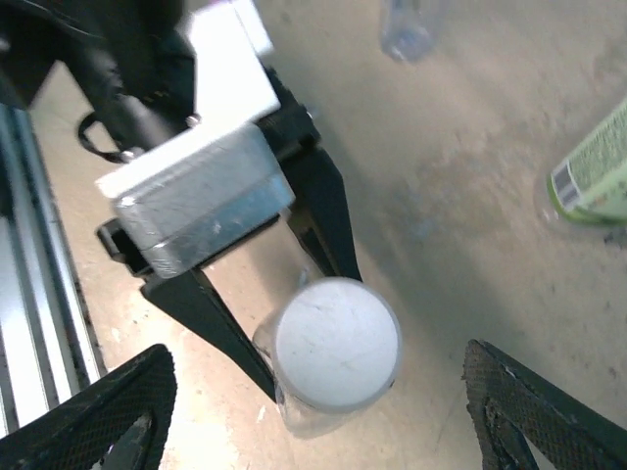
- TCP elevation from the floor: 18 cm
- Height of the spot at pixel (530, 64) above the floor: 0 cm
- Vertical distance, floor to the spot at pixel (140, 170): 20 cm
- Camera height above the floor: 28 cm
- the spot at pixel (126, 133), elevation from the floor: 15 cm
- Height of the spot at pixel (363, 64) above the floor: 0 cm
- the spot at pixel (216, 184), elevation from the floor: 20 cm
